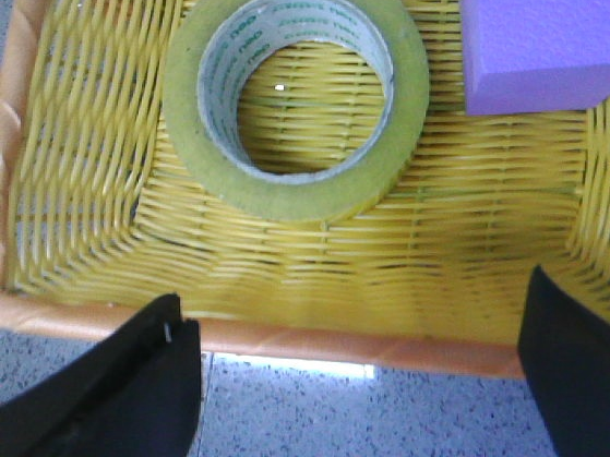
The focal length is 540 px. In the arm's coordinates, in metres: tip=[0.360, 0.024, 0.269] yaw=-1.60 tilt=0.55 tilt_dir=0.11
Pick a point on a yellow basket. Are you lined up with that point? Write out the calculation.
Yellow basket: at (413, 283)
Spot straight below the gripper: (379, 309)
Gap right in the image: about 0.014 m
Gap up in the image: about 0.009 m
Image right, in the arm's axes = (cos(yaw), sin(yaw)) = (cos(-1.60), sin(-1.60)) = (-0.029, -1.000)
Image up, in the arm's axes = (-sin(yaw), cos(yaw)) = (1.000, -0.029)
Move = gap right * image right + gap up * image up = 0.014 * (-0.029, -1.000) + 0.009 * (1.000, -0.029) = (0.009, -0.014) m
Goal = tip + move = (0.360, 0.024) + (0.009, -0.014) = (0.369, 0.010) m
Distance to move = sqrt(0.009^2 + (-0.014)^2) = 0.017 m
Lined up (within 0.02 m)? 0.017 < 0.02, so yes
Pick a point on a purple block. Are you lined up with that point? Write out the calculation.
Purple block: at (553, 17)
Spot straight below the gripper: (379, 309)
Gap right in the image: about 0.070 m
Gap up in the image: about 0.107 m
Image right, in the arm's axes = (cos(yaw), sin(yaw)) = (cos(-1.60), sin(-1.60)) = (-0.029, -1.000)
Image up, in the arm's axes = (-sin(yaw), cos(yaw)) = (1.000, -0.029)
Move = gap right * image right + gap up * image up = 0.070 * (-0.029, -1.000) + 0.107 * (1.000, -0.029) = (0.105, -0.073) m
Goal = tip + move = (0.360, 0.024) + (0.105, -0.073) = (0.465, -0.049) m
Distance to move = sqrt(0.105^2 + (-0.073)^2) = 0.128 m
Lined up (within 0.02 m)? 0.128 >= 0.02, so no
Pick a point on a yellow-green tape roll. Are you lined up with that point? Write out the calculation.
Yellow-green tape roll: at (279, 3)
Spot straight below the gripper: (379, 309)
Gap right in the image: about -0.039 m
Gap up in the image: about 0.129 m
Image right, in the arm's axes = (cos(yaw), sin(yaw)) = (cos(-1.60), sin(-1.60)) = (-0.029, -1.000)
Image up, in the arm's axes = (-sin(yaw), cos(yaw)) = (1.000, -0.029)
Move = gap right * image right + gap up * image up = -0.039 * (-0.029, -1.000) + 0.129 * (1.000, -0.029) = (0.130, 0.035) m
Goal = tip + move = (0.360, 0.024) + (0.130, 0.035) = (0.490, 0.059) m
Distance to move = sqrt(0.130^2 + 0.035^2) = 0.135 m
Lined up (within 0.02 m)? 0.135 >= 0.02, so no
